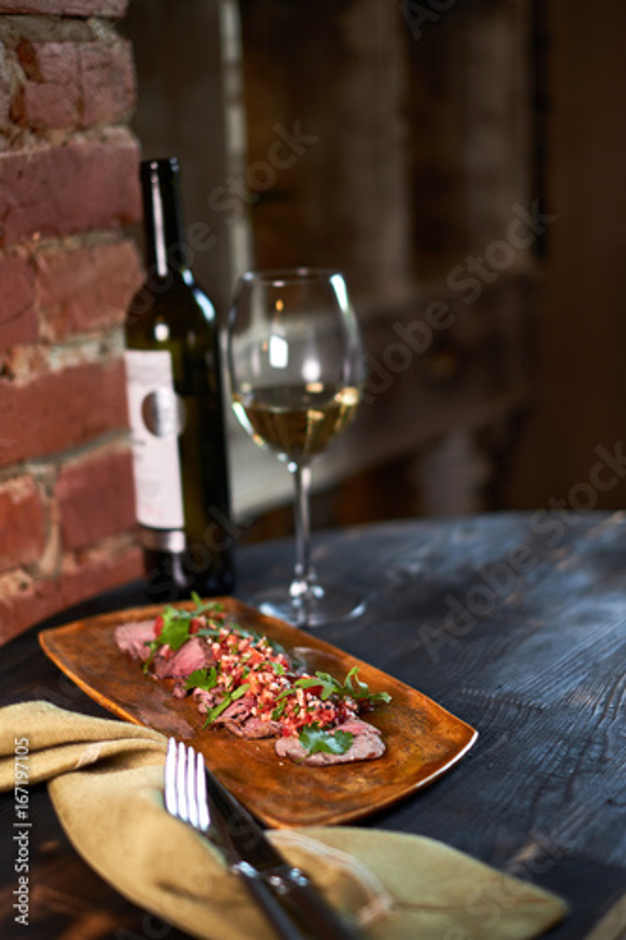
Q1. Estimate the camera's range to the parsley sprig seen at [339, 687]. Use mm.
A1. 884 mm

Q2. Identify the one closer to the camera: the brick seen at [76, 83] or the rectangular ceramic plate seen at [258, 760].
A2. the rectangular ceramic plate

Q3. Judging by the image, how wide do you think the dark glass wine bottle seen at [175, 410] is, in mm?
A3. 61 mm

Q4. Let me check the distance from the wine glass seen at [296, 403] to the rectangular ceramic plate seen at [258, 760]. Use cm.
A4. 31.1 cm

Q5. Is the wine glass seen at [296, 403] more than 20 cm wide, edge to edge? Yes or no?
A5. no

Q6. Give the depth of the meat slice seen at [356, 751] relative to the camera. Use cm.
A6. 84.3 cm

